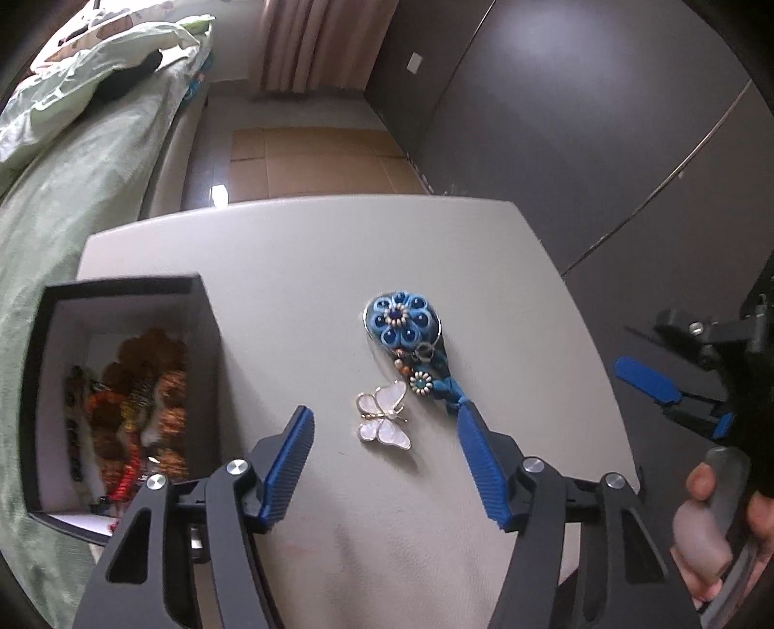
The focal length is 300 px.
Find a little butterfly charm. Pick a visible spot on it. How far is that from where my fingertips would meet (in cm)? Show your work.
Where the fingertips would meet: at (386, 408), depth ≈ 13.1 cm
Little butterfly charm: at (380, 409), depth ≈ 16.6 cm
Ahead = object depth − fingertip depth = 16.6 − 13.1 = 3.5 cm
Right of the fingertips ≈ -0.4 cm
Down from the fingertips ≈ 1.0 cm
Total distance = √(ahead² + right² + down²) = √(3.5² + (-0.4)² + 1.0²) = 3.7 cm
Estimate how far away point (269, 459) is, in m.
0.08
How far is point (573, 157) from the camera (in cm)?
48.8
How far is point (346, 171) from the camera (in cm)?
93.1
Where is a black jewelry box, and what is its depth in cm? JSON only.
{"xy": [159, 300], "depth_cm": 10.8}
